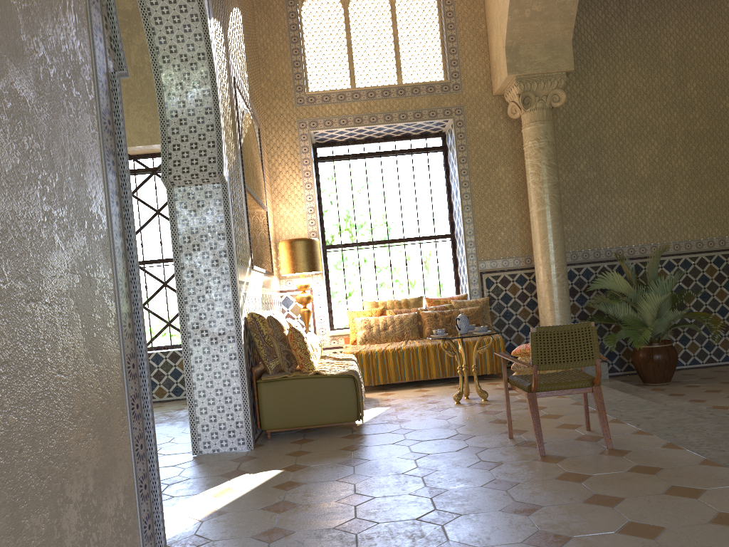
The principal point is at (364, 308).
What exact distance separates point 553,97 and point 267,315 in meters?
6.91

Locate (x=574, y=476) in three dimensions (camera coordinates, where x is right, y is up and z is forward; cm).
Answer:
(174, -138, 520)

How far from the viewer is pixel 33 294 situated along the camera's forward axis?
8.52 feet

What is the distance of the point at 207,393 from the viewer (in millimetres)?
7273

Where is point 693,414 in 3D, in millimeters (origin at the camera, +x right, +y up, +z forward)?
(4090, -1309, 7830)

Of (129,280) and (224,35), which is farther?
(224,35)

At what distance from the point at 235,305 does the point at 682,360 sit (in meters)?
9.44

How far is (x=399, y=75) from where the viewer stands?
12518 mm

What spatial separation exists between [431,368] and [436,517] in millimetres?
6506

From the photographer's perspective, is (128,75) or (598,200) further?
(598,200)

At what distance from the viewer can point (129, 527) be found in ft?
11.2

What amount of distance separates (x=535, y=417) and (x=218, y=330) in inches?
143

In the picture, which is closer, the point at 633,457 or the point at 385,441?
the point at 633,457

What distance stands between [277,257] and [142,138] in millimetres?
3471

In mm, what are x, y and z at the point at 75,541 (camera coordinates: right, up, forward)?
(-1264, -1017, 2753)

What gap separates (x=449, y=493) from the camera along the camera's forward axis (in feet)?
16.6

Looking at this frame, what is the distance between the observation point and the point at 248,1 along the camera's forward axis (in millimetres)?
11346

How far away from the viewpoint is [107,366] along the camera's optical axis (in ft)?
10.8

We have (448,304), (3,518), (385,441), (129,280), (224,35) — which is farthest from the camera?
(448,304)

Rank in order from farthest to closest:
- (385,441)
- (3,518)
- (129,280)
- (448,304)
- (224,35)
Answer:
1. (448,304)
2. (224,35)
3. (385,441)
4. (129,280)
5. (3,518)

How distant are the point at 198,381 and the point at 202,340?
0.47m

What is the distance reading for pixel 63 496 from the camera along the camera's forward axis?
2.68 meters

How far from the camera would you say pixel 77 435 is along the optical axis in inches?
113
